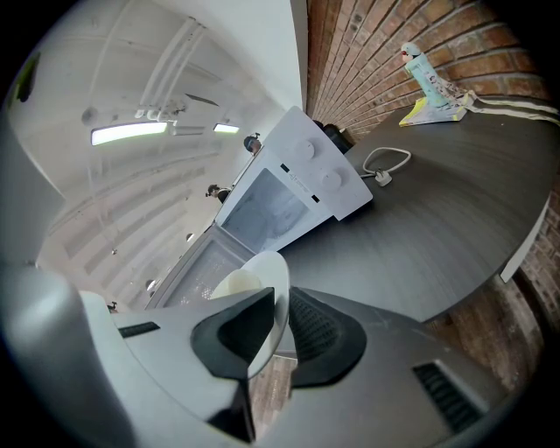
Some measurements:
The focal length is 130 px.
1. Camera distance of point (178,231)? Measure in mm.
4486 mm
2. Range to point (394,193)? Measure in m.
0.228 m
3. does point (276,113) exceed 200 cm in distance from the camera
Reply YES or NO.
YES
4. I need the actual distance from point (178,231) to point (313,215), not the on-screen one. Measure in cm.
594.5 cm
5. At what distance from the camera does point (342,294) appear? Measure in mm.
188 mm
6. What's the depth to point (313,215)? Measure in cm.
35.1 cm
